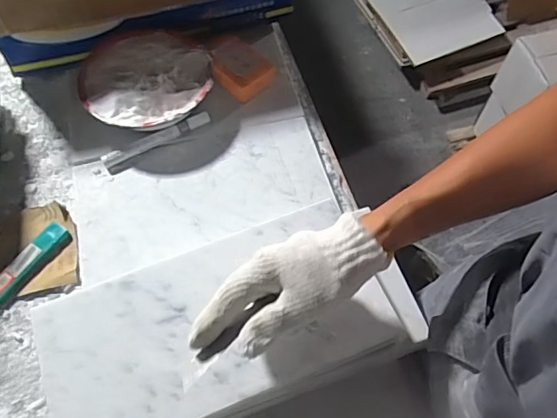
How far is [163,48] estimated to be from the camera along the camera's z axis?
0.653 meters

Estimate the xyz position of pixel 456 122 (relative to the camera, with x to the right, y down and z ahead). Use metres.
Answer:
(0.600, -0.289, 1.657)

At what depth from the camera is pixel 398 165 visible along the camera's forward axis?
5.412 feet

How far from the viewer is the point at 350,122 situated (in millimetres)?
1693

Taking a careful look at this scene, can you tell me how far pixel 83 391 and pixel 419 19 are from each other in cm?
155.3

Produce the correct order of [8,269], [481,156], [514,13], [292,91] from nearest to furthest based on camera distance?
[481,156] < [8,269] < [292,91] < [514,13]

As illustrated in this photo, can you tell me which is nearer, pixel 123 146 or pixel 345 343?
pixel 345 343

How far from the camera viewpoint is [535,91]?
127.0cm

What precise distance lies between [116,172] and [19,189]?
127 millimetres

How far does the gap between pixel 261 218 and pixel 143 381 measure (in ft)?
0.763

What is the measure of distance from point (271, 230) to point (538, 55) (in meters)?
1.017

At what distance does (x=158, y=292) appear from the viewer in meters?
0.453

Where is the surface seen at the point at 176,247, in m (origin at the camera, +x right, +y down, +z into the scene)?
(-0.116, 0.045, 0.561)

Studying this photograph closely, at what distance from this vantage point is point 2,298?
543 mm

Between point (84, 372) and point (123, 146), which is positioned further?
point (123, 146)

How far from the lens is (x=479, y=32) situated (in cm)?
160.3

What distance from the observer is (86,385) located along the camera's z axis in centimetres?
41.2

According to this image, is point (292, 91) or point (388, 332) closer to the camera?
point (388, 332)

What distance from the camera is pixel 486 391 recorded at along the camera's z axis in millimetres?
326

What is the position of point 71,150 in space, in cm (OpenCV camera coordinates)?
(-26.9, -7.5, 64.7)

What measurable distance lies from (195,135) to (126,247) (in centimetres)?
17.2

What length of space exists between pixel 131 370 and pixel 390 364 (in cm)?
24.0

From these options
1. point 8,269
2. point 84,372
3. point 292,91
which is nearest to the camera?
point 84,372
